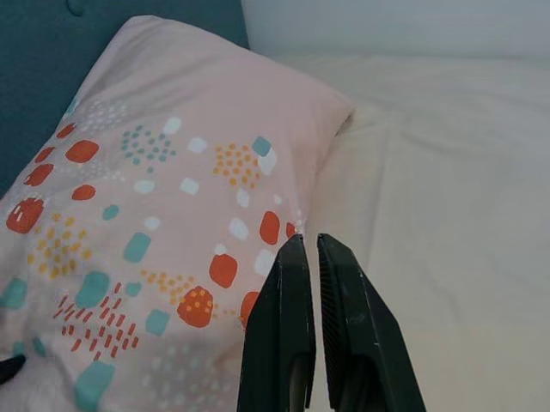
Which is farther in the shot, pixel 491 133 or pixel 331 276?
pixel 491 133

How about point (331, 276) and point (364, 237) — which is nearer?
point (331, 276)

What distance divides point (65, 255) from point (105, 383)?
10.6 centimetres

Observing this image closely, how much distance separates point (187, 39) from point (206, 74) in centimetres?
8.1

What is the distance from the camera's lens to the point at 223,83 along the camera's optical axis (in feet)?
1.452

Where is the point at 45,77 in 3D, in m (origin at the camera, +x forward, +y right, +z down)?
(0.429, -0.286, -0.153)

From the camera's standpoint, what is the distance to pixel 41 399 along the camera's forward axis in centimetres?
24.3

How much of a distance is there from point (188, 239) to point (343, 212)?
0.228 metres

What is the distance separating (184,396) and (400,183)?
0.382m

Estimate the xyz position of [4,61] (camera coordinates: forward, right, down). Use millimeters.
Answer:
(388, -304, -157)

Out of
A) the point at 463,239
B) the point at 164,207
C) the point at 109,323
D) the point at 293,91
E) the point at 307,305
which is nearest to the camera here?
the point at 307,305

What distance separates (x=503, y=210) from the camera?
43.8 cm

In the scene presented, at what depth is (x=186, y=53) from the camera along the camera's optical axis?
46.5 cm

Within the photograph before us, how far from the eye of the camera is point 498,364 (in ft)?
1.043

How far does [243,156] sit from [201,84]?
118mm

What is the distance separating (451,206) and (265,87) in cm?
29.2

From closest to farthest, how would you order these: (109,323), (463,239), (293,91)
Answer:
(109,323) < (463,239) < (293,91)

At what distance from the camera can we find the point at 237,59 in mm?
483

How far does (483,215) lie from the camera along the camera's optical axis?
0.437 metres

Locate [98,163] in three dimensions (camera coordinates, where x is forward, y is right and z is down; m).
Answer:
(0.342, -0.175, -0.037)

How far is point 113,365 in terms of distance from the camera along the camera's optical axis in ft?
0.822

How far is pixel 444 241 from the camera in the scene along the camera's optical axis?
41.9cm

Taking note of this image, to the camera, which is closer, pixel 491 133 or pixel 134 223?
pixel 134 223
